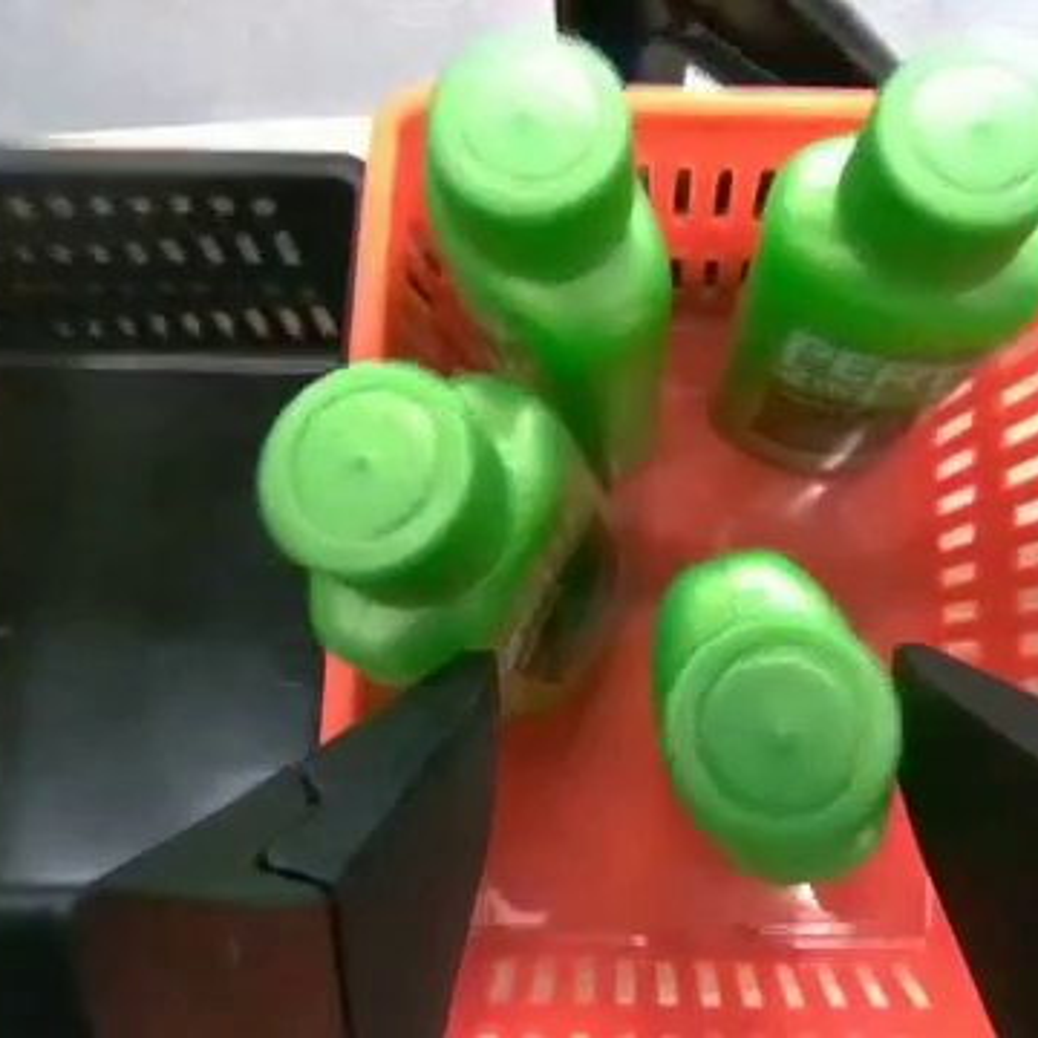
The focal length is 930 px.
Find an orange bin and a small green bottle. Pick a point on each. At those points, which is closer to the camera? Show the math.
Orange bin: pixel (964, 543), depth ≈ 16.9 cm
Small green bottle: pixel (771, 681), depth ≈ 8.3 cm
Compare the depths: 8.3 < 16.9
Closer to the camera: small green bottle
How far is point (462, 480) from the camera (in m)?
0.087
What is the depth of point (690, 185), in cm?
15.5
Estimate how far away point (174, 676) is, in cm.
18.0
